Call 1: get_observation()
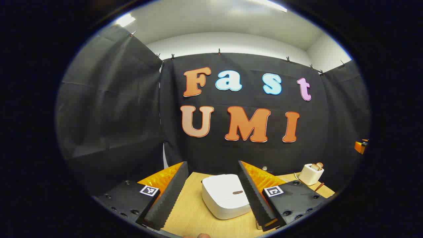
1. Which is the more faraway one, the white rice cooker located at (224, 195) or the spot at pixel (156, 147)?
That's the spot at pixel (156, 147).
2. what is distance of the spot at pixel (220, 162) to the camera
About 878 mm.
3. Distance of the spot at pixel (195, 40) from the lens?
That's 983 mm.
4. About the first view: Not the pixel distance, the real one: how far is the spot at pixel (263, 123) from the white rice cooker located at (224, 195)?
Looks like 674 mm.
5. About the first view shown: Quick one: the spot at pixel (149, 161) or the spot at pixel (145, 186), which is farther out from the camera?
The spot at pixel (149, 161), by depth.
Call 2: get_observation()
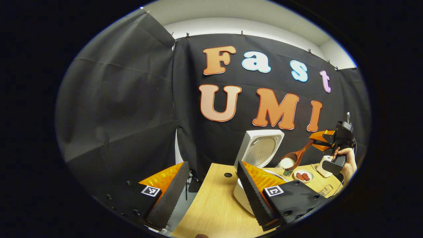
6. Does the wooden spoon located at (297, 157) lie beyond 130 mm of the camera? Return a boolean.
true
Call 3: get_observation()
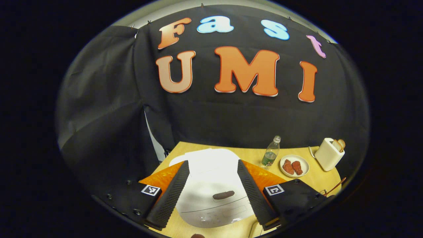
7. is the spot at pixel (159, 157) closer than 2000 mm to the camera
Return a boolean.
true
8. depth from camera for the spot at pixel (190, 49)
It's about 485 mm away.
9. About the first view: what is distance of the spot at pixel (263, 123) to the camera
That's 792 mm.
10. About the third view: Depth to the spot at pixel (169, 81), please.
625 mm from the camera.
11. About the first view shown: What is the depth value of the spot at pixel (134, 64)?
Its depth is about 587 mm.
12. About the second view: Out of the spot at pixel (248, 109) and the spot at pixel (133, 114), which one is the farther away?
The spot at pixel (248, 109) is further.
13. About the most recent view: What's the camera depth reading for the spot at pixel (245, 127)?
About 637 mm from the camera.
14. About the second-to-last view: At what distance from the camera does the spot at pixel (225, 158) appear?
Its depth is about 870 mm.
